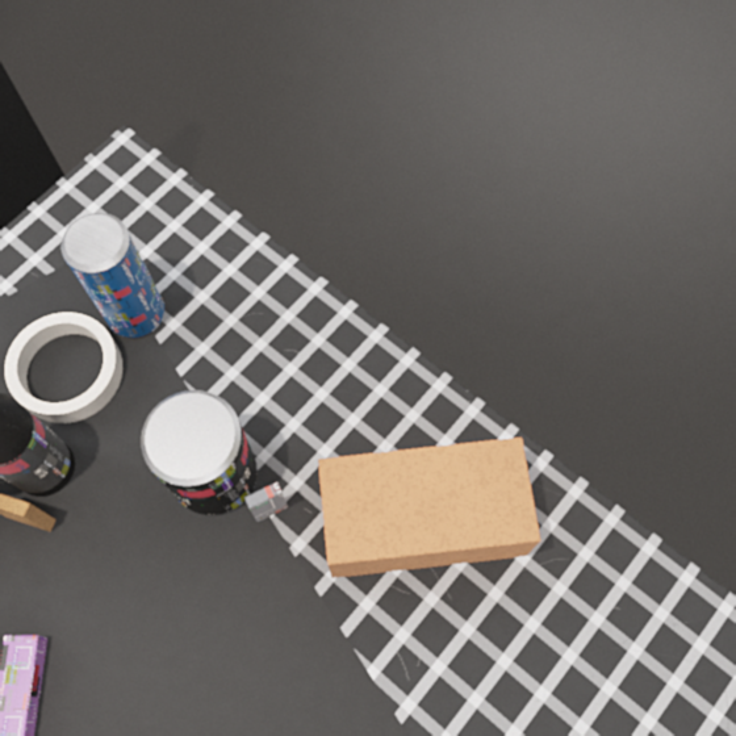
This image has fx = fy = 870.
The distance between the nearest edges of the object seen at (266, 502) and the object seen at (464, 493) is 3.1 centimetres.
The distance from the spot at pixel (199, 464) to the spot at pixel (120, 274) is 17.1 centimetres.
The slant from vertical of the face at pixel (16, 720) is 90°.
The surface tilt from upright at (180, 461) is 90°.
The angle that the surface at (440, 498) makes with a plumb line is 90°.
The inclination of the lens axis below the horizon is 68°.
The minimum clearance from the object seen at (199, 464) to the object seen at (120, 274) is 10.9 centimetres.
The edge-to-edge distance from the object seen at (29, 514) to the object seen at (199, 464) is 10.0 centimetres.
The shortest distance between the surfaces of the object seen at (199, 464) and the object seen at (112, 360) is 8.1 centimetres.
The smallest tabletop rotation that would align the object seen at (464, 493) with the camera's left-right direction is 6°.
